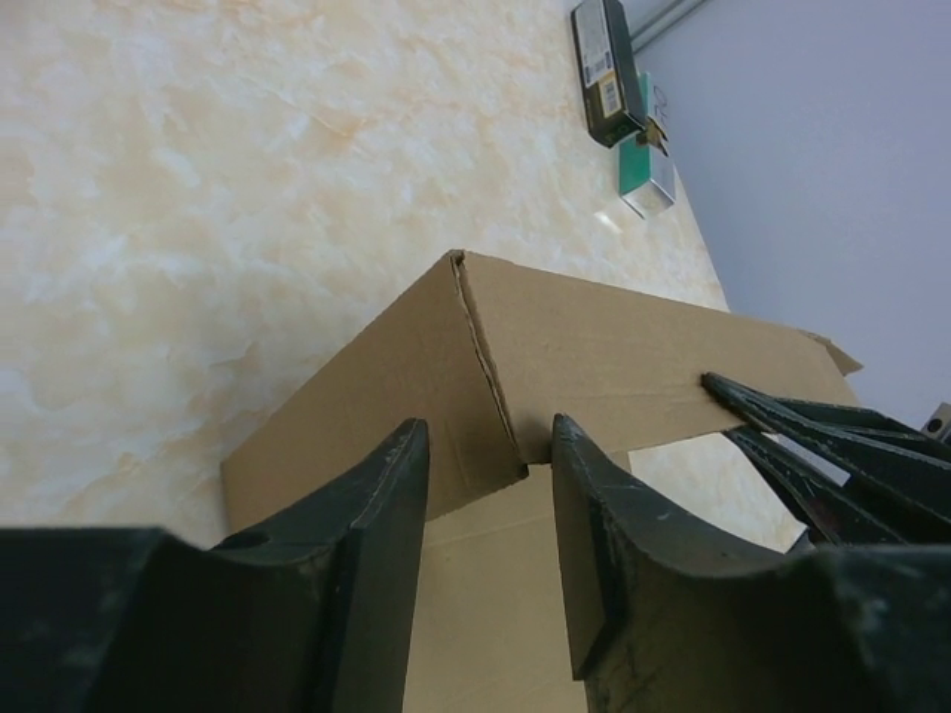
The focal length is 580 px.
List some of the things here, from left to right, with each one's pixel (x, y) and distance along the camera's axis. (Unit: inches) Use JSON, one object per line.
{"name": "black box", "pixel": [614, 110], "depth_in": 24.1}
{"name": "green and white box", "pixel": [647, 183], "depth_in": 24.1}

